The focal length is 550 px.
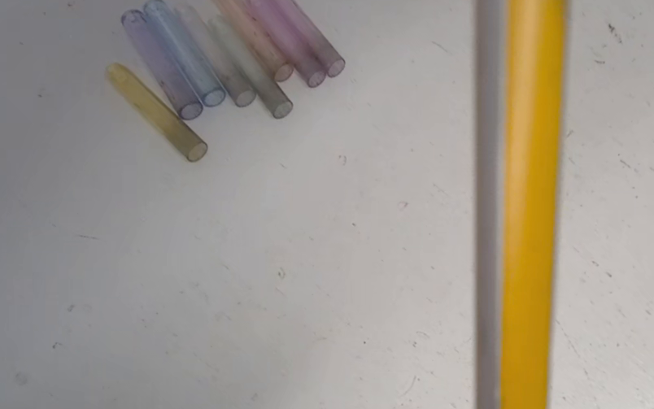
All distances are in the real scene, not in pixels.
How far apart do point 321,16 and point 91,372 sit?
7.00 inches

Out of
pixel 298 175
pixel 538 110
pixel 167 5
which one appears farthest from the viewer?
pixel 167 5

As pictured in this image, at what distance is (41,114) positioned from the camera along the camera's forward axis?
275 millimetres

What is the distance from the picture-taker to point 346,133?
10.41 inches

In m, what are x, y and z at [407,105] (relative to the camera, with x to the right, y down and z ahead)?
(0.041, -0.043, 0.268)

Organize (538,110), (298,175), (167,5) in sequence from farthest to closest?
1. (167,5)
2. (298,175)
3. (538,110)

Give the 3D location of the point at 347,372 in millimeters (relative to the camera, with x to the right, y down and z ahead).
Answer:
(10, 67, 227)

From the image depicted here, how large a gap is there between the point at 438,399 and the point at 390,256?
0.206 ft

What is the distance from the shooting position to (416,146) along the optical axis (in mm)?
261

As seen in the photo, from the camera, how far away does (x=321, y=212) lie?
252 mm

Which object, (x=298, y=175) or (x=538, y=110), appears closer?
(x=538, y=110)

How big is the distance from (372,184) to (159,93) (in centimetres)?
9.9

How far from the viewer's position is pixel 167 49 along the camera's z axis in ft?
0.918

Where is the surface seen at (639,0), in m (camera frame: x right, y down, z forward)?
(0.168, -0.104, 0.283)

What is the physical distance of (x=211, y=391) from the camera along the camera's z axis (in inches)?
9.02

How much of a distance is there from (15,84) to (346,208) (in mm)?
143

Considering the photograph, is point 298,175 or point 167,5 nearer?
point 298,175

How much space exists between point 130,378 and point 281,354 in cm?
5.7

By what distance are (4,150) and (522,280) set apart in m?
0.264

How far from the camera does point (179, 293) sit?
9.60 inches

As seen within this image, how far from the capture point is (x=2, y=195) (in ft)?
0.862

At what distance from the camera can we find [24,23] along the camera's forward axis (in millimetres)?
290
